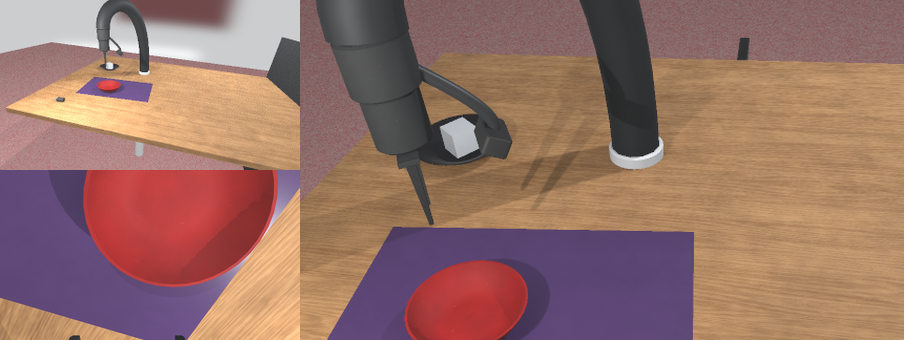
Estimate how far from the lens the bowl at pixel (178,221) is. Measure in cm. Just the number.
23.6
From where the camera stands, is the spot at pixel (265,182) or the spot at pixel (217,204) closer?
spot at pixel (265,182)
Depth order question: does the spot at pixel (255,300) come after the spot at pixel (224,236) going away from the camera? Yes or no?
yes
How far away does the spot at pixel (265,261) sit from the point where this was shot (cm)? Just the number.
26.7
